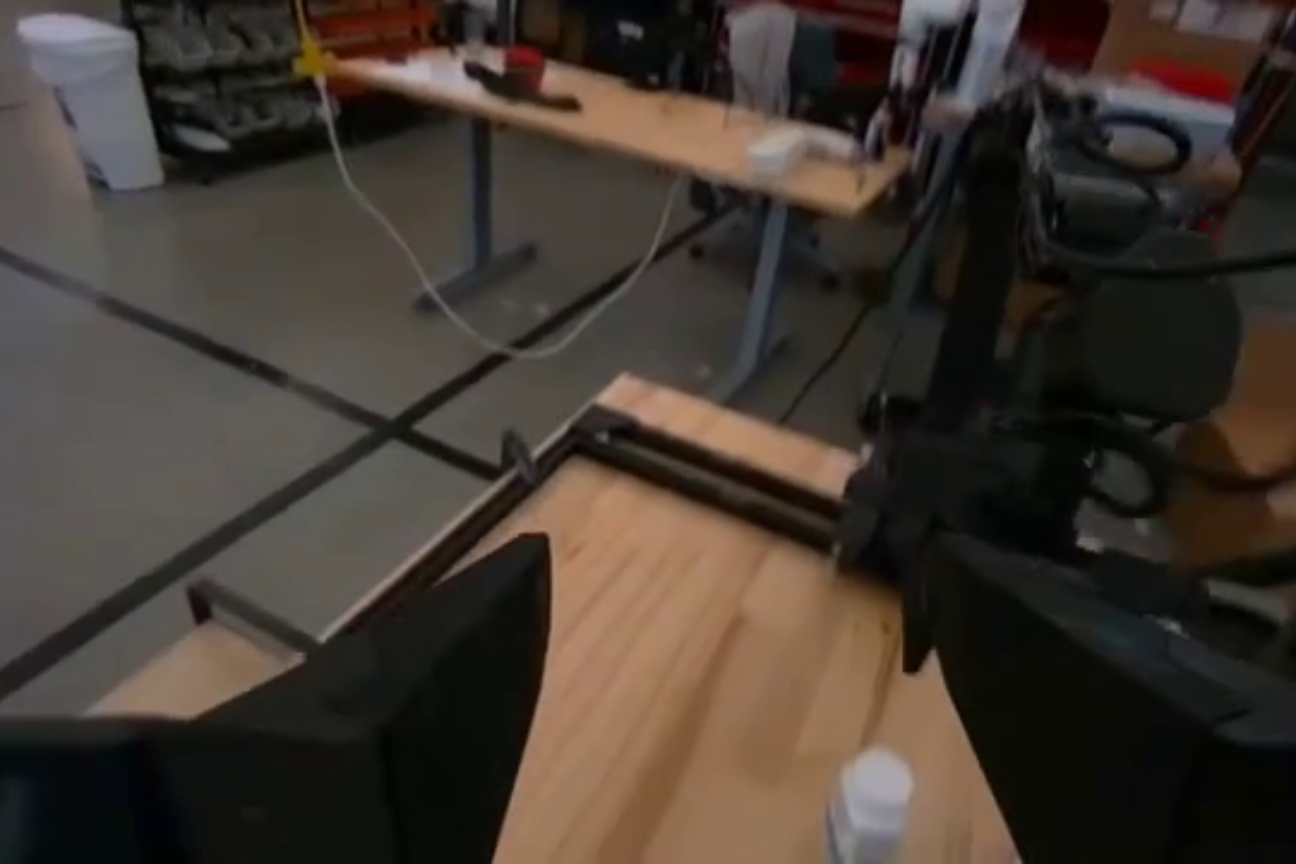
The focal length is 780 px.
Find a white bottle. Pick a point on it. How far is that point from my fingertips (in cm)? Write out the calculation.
Where the fingertips would meet: pixel (749, 575), depth ≈ 11.0 cm
White bottle: pixel (867, 814), depth ≈ 49.8 cm
Ahead = object depth − fingertip depth = 49.8 − 11.0 = 38.8 cm
Right of the fingertips ≈ 11.2 cm
Down from the fingertips ≈ 22.3 cm
Distance = √(ahead² + right² + down²) = √(38.8² + 11.2² + 22.3²) = 46.1 cm
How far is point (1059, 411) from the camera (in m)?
0.37
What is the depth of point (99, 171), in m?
3.24
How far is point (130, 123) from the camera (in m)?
3.19
